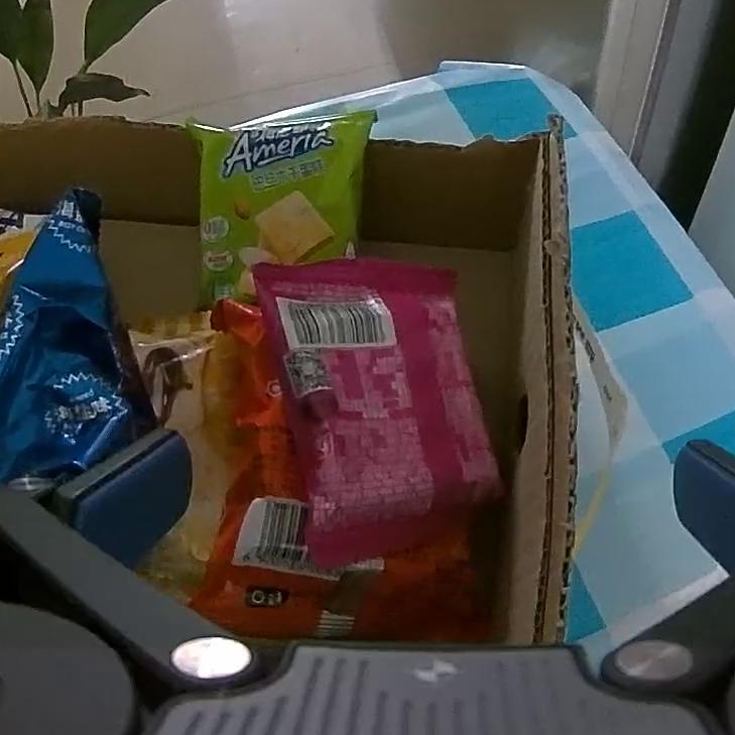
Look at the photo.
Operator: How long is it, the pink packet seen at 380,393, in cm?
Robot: 8.4 cm
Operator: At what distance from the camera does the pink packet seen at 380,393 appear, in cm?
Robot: 20.0 cm
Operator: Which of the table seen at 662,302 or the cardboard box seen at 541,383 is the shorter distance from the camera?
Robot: The cardboard box
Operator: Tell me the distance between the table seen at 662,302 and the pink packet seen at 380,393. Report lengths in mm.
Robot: 170 mm
